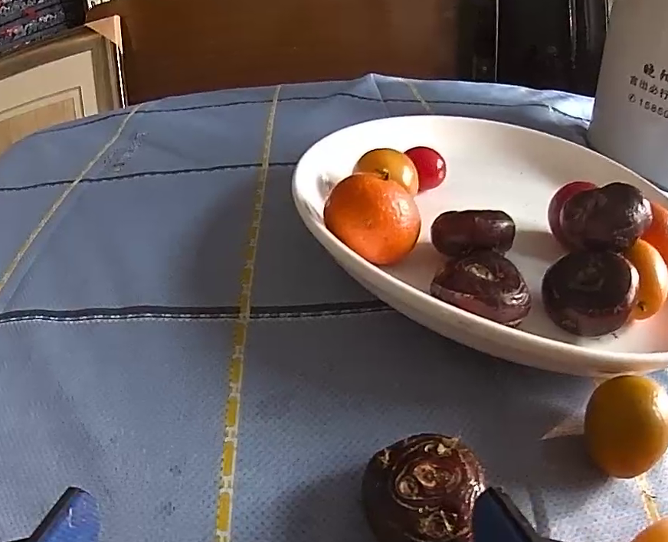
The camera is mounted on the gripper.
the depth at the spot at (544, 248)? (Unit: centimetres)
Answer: 25.7
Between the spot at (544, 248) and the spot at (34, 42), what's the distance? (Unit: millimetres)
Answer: 1252
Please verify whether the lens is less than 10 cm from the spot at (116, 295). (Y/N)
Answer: N.
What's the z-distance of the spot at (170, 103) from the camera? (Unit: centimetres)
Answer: 49.9
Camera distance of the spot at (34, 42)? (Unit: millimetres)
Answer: 933
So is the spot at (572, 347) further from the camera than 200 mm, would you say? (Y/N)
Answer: N.
